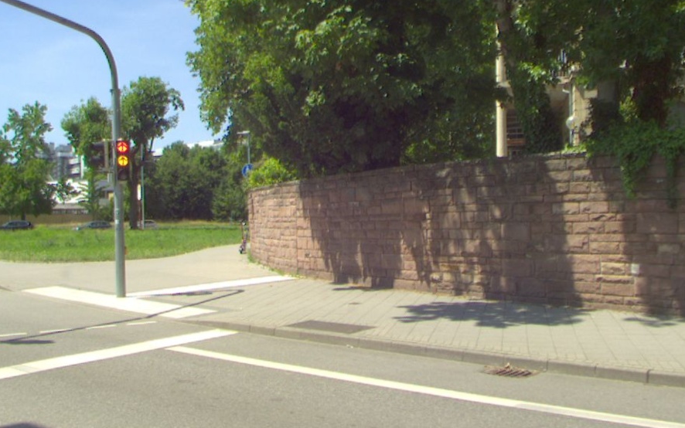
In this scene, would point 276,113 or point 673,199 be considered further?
point 276,113

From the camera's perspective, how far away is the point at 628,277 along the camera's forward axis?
11.4 meters

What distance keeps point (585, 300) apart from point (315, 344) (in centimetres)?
456

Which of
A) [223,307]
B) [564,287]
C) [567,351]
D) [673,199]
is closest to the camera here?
[567,351]

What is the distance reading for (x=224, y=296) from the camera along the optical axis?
1523 cm

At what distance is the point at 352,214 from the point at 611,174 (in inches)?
248

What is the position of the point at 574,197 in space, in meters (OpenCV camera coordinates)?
(3.57, -0.25, 11.99)

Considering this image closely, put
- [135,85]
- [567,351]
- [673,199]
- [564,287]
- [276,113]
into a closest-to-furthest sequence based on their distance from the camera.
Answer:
1. [567,351]
2. [673,199]
3. [564,287]
4. [276,113]
5. [135,85]

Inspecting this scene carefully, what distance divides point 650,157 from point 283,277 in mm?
9627

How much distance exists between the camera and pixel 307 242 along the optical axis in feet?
61.0

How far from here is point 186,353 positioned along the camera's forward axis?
9.03 meters

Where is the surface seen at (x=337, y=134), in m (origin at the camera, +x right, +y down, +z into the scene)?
(-0.13, -1.57, 15.54)

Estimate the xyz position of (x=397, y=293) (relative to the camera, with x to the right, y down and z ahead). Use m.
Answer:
(1.04, 1.46, 14.55)

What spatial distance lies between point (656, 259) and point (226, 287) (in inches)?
359

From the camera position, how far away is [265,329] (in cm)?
1087

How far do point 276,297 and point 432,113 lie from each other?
5.20 metres

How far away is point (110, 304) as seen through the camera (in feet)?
47.5

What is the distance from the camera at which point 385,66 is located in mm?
16772

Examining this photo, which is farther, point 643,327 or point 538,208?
point 538,208

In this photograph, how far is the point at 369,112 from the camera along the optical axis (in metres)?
16.0

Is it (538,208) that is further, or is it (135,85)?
(135,85)

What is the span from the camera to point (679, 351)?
875 centimetres

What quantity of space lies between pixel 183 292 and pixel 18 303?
10.9 feet
